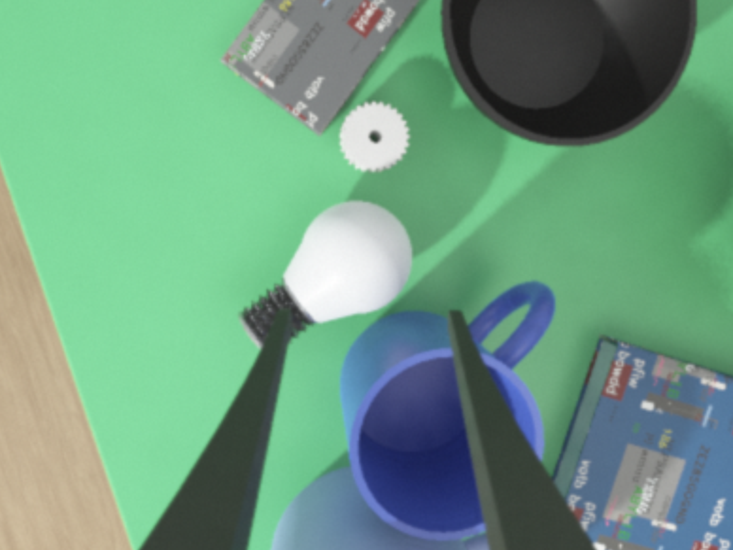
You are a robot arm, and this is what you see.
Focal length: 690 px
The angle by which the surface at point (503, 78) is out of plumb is 90°.
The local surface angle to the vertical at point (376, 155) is 89°.
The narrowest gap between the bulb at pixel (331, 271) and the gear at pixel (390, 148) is 15mm.
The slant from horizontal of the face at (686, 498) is 0°.
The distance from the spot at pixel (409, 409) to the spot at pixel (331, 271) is 91mm.
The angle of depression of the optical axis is 82°.
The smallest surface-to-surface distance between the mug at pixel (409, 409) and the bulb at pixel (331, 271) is 10mm.
